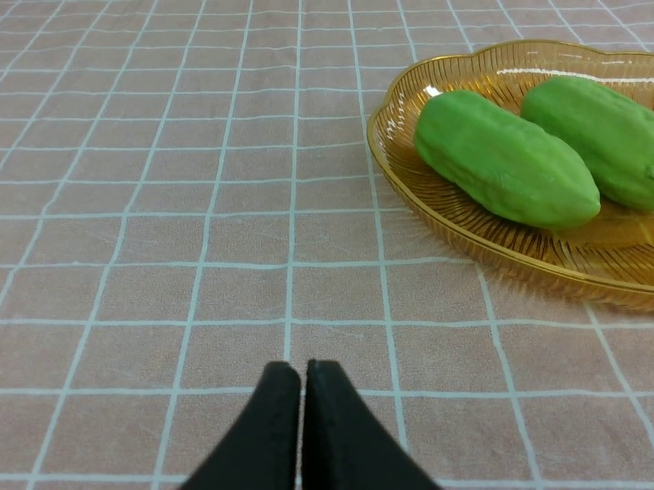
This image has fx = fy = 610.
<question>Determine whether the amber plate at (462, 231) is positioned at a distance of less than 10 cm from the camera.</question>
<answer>No.</answer>
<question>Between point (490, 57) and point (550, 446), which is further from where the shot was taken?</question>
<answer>It's point (490, 57).</answer>
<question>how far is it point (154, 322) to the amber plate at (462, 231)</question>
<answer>Looks like 14.9 cm.</answer>
